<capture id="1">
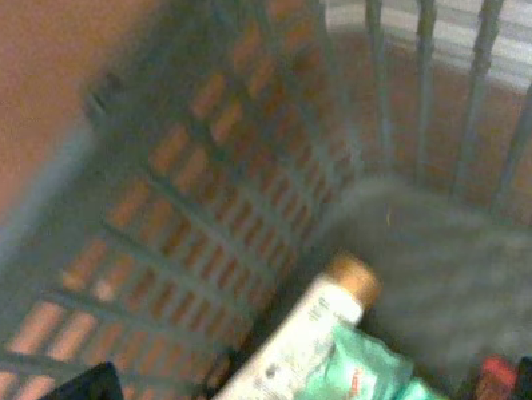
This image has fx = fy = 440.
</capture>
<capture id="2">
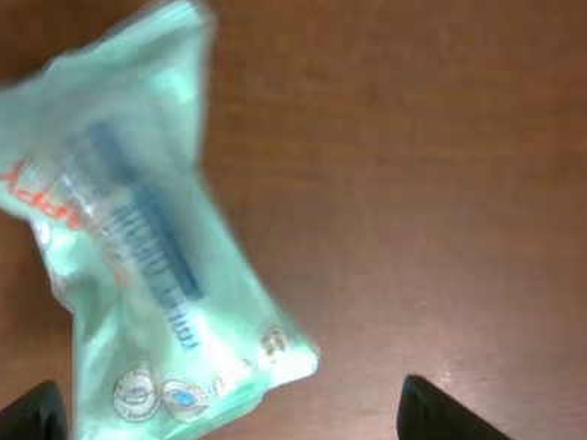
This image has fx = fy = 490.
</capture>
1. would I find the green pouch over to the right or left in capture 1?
right
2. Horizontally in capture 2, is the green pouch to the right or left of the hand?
left
